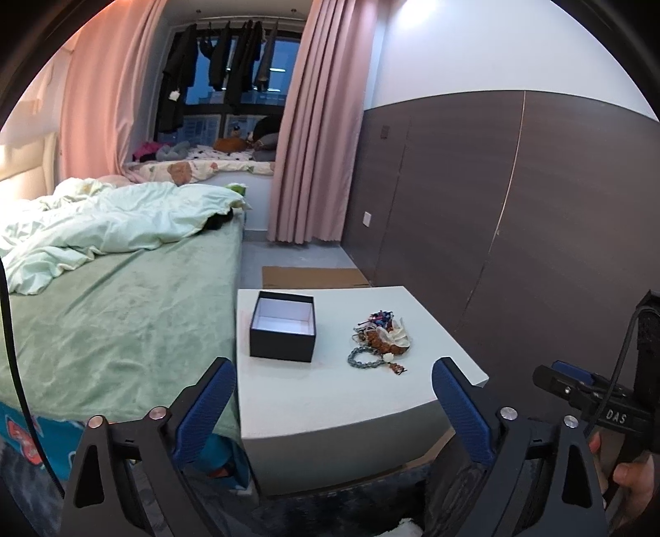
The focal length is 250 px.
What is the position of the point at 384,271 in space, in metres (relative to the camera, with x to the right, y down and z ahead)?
(0.310, -0.095, 1.470)

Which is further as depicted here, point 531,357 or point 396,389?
point 531,357

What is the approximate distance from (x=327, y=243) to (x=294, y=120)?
1068 mm

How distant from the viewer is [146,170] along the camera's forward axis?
1.40 m

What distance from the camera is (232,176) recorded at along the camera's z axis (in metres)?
1.67

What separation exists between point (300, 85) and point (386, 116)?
0.64 metres

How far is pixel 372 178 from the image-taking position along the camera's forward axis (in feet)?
5.22

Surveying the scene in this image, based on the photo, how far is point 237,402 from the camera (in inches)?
12.96

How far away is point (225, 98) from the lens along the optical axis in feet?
5.23

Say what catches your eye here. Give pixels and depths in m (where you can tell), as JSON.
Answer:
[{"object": "bed", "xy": [123, 321], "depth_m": 0.372}, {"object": "white low table", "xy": [330, 397], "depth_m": 0.346}, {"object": "open black box", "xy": [282, 344], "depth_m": 0.380}, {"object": "blue-grey bead bracelet", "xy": [364, 357]}, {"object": "dark panelled wall", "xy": [515, 227], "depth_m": 0.642}]

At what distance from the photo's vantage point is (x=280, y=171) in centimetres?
164.9

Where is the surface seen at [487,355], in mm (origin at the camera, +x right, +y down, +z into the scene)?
(548, 237, 750)

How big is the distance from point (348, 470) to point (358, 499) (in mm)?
219

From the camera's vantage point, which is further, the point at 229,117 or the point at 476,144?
the point at 229,117

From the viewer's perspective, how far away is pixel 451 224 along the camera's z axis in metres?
0.94

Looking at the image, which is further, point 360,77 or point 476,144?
point 360,77

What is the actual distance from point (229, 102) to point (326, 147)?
40.35 inches

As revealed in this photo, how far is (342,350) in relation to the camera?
0.44 m
